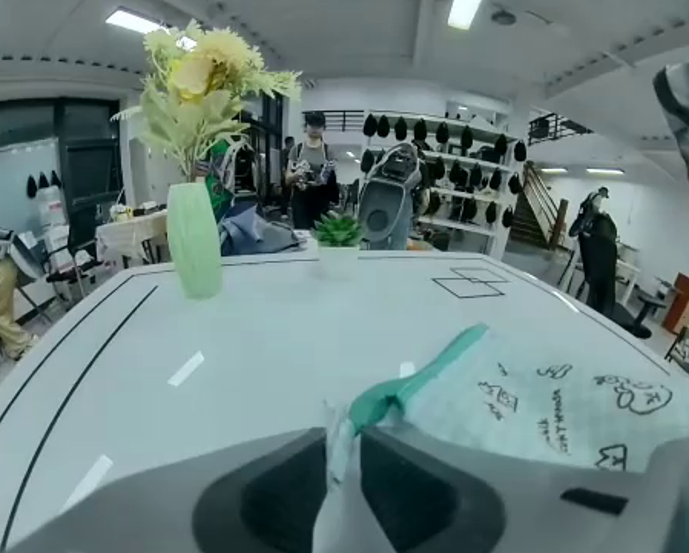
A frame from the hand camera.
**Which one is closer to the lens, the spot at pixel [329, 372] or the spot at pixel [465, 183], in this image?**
The spot at pixel [329, 372].

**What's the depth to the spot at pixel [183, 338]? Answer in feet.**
~0.6 feet.

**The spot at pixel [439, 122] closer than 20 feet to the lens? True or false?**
True.

